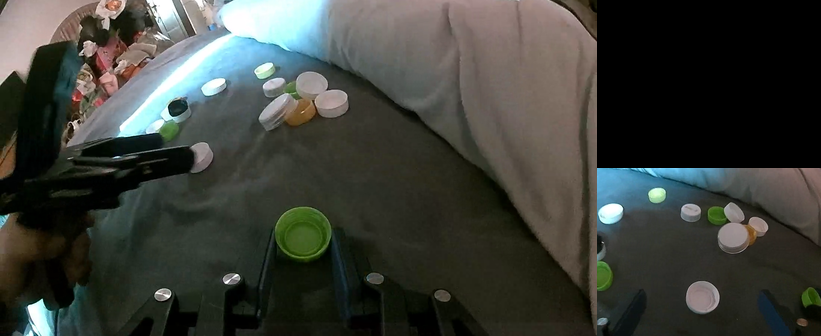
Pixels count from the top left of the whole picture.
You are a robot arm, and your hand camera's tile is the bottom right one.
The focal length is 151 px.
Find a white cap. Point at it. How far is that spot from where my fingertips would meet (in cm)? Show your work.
Where the fingertips would meet: pixel (701, 287), depth ≈ 13.1 cm
White cap: pixel (702, 297), depth ≈ 12.9 cm
Forward = object depth - fingertip depth = 12.9 - 13.1 = -0.2 cm
Right of the fingertips ≈ 0.1 cm
Down from the fingertips ≈ 0.9 cm
Distance = √(forward² + right² + down²) = √((-0.2)² + 0.1² + 0.9²) = 0.9 cm
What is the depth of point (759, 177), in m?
0.208
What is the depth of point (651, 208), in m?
0.219
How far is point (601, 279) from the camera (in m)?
0.125
